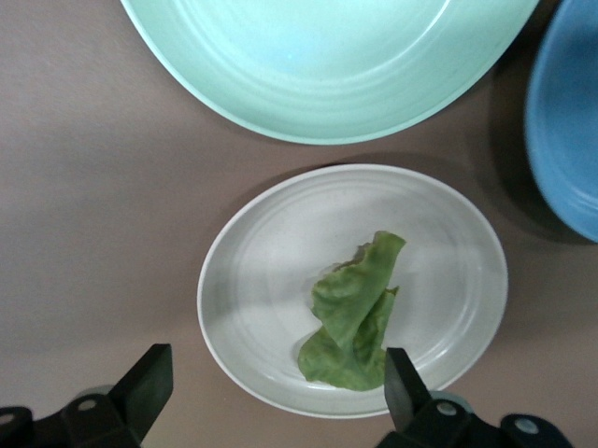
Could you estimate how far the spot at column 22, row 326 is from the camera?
about 26.4 cm

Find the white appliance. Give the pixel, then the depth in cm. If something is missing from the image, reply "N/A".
N/A

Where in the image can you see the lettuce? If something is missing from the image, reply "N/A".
column 356, row 323

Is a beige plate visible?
yes

